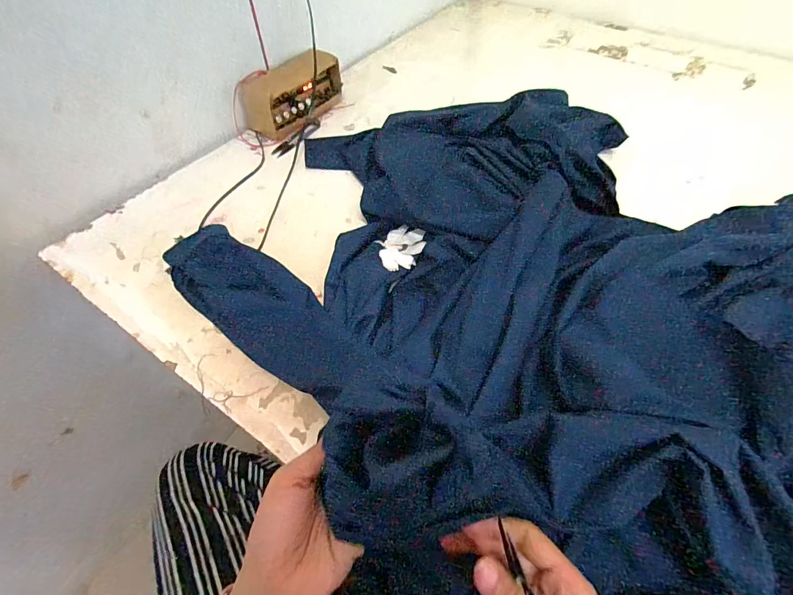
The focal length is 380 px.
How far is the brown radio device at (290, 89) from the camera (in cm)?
69.2
